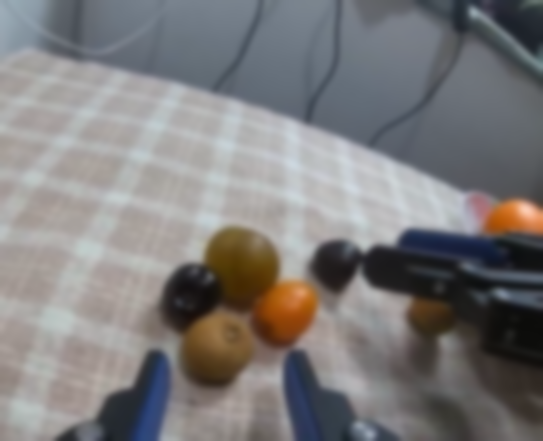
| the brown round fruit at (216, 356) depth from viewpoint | 12.1cm. |
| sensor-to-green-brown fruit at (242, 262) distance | 15.3cm. |
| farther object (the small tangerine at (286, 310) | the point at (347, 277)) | The point at (347, 277). |
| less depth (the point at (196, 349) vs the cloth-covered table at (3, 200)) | The point at (196, 349). |
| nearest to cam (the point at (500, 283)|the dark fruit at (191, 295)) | The point at (500, 283). |
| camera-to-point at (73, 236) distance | 15.2cm. |
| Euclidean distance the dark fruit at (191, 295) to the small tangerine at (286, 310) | 4.0cm. |
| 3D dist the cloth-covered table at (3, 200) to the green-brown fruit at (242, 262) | 12.2cm. |
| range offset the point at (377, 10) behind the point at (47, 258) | 27.0cm. |
